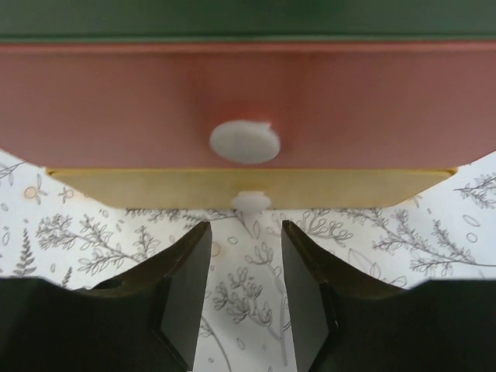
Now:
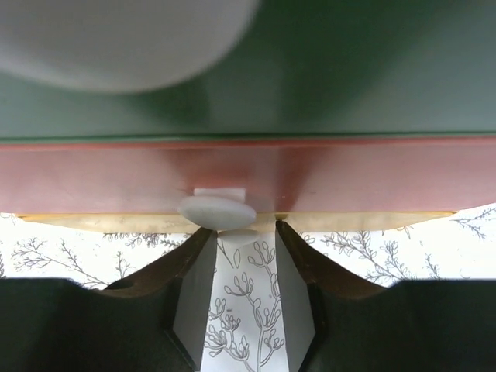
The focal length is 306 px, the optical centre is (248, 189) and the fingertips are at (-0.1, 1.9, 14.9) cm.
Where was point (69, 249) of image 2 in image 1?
[93, 226]
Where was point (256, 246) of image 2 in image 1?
[274, 218]
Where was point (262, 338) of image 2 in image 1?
[284, 303]
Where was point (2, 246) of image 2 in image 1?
[28, 224]
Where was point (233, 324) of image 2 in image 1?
[255, 291]
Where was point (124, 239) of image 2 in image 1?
[146, 214]
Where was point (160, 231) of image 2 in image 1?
[181, 206]
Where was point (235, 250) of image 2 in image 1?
[254, 222]
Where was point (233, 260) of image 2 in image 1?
[253, 230]
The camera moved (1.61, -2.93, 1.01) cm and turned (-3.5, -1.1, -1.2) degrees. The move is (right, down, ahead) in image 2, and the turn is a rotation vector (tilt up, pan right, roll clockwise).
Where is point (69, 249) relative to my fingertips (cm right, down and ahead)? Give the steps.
Match in image 1: (93, 226)
Lens distortion: small
Corrected for the turn = (93, 226) rotated by (3.5, 1.1, 1.2) degrees = (101, 204)
Shift in y = 204 - 249 = -45 px
Pixels from centre = 204 - 189 = 15 px
Depth = (focal length * move down - pixels from centre * move ahead) / shift = (306 * (-2.93) - 15 * 1.01) / (-45) = (-896.58 - 15.15) / (-45) = -911.73 / (-45) = 20.3 cm
Right of the camera: about -12.0 cm
Down from the camera: about 4.1 cm
From the fingertips = (right, down, depth) - fingertips = (-12.0, 4.1, 20.3) - (-0.1, 1.9, 14.9) = (-11.9, 2.2, 5.4) cm
If I closed now, would that point be between the fingertips? no
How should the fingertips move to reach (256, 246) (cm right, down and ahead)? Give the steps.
Match in image 1: (274, 218)
Lens distortion: small
Corrected for the turn = (274, 218) rotated by (3.5, 1.1, 1.2) degrees = (279, 200)
Shift in y = 200 - 246 = -46 px
Pixels from centre = 200 - 189 = 11 px
Depth = (focal length * move down - pixels from centre * move ahead) / shift = (306 * (-2.93) - 11 * 1.01) / (-46) = (-896.58 - 11.11) / (-46) = -907.69 / (-46) = 19.7 cm
Right of the camera = (x - centre x) * depth / focal length = (256 - 248) * 19.7 / 306 = 0.5 cm
Down from the camera = (y - centre y) * depth / focal length = (246 - 189) * 19.7 / 306 = 3.7 cm
From the fingertips = (right, down, depth) - fingertips = (0.5, 3.7, 19.7) - (-0.1, 1.9, 14.9) = (0.6, 1.8, 4.8) cm
If I closed now, would that point be between the fingertips? no
